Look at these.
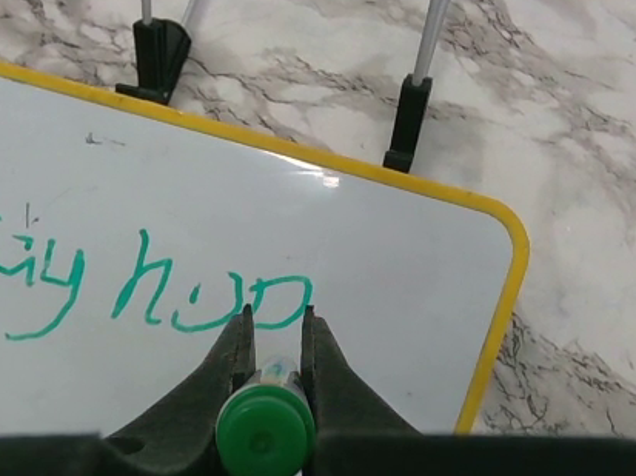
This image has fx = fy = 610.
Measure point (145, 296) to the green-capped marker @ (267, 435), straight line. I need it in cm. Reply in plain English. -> It comes to 16.7 cm.
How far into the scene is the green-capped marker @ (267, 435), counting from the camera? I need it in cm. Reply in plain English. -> I'd estimate 7.6 cm.
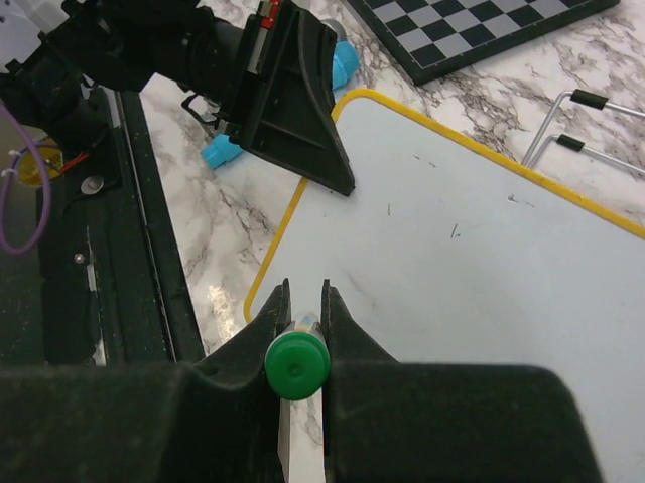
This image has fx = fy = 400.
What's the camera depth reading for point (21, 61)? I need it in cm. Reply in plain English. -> Around 39.6 cm.
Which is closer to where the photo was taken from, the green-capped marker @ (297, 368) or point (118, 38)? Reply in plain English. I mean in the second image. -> The green-capped marker @ (297, 368).
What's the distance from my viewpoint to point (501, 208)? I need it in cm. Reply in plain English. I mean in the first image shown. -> Around 21.7 cm.
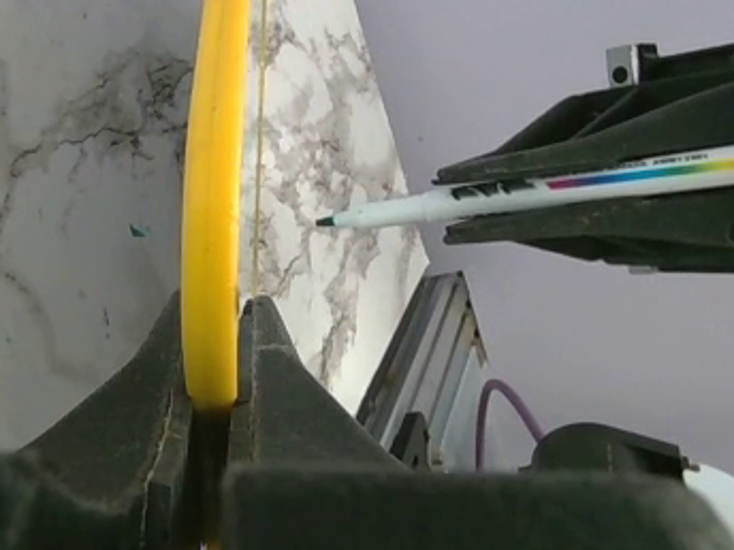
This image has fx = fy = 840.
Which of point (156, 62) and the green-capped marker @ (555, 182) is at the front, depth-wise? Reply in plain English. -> The green-capped marker @ (555, 182) is closer.
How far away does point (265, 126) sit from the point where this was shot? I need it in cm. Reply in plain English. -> Estimated at 41.9 cm.
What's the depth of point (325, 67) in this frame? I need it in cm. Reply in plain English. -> 52.5 cm.
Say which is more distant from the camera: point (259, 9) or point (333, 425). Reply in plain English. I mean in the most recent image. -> Point (259, 9) is further away.
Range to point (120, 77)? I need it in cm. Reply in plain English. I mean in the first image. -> 35.7 cm from the camera.
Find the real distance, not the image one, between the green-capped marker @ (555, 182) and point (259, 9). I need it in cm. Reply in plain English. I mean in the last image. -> It comes to 24.8 cm.
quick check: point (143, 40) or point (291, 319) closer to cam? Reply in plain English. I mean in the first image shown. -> The closer one is point (291, 319).
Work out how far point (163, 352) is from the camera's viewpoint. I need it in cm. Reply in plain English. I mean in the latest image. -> It's 10.8 cm away.
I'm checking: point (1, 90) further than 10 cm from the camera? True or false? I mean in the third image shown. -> True
